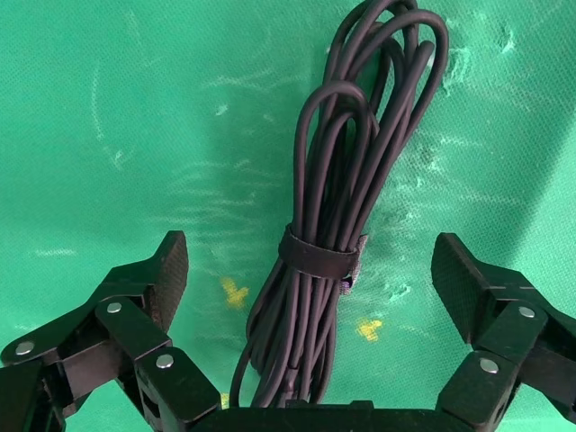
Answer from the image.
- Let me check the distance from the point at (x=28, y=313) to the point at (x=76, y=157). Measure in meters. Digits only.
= 0.082
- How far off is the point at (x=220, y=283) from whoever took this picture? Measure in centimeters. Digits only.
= 17.8
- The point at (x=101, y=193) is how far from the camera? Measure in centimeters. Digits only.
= 16.9
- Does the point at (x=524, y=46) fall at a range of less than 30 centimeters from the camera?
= yes
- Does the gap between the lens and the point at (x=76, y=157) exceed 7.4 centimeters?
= yes
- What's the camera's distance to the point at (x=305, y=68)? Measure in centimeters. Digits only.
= 15.4
